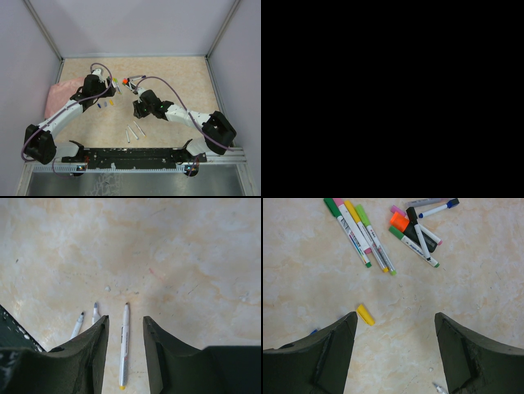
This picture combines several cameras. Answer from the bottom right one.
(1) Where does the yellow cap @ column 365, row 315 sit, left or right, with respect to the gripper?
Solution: left
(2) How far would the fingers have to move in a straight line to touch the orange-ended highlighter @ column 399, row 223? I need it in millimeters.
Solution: 216
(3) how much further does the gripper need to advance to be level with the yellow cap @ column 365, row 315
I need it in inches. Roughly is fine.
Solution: 3
